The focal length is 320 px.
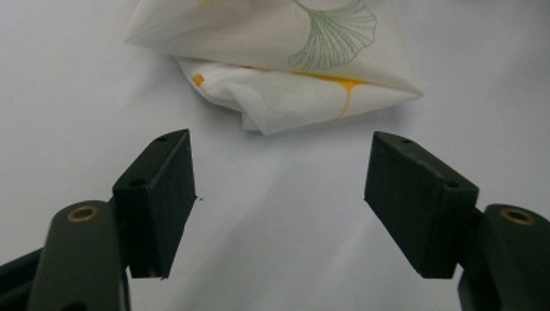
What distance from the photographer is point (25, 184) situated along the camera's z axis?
154 millimetres

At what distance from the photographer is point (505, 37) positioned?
0.704 ft

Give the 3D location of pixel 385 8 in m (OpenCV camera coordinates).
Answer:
(0.059, -0.079, 0.176)

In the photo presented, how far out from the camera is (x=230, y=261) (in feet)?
0.45

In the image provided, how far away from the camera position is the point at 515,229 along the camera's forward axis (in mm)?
69

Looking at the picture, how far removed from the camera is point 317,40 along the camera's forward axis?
0.523ft

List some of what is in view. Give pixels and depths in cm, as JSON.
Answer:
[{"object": "cloth", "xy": [279, 50], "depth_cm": 16.5}]

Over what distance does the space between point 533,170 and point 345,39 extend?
11.4 cm

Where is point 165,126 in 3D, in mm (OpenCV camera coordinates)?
(-61, -16, 175)

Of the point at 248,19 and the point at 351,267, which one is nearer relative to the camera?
the point at 351,267

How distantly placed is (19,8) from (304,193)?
255 millimetres

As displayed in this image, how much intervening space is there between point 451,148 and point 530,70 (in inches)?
3.31

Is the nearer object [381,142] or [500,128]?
[381,142]

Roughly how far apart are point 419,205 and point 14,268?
0.303ft

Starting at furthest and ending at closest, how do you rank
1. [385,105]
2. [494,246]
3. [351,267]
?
[385,105], [351,267], [494,246]

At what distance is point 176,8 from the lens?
16.4 centimetres

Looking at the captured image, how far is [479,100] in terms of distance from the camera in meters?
0.19

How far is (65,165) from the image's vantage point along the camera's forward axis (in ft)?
0.53
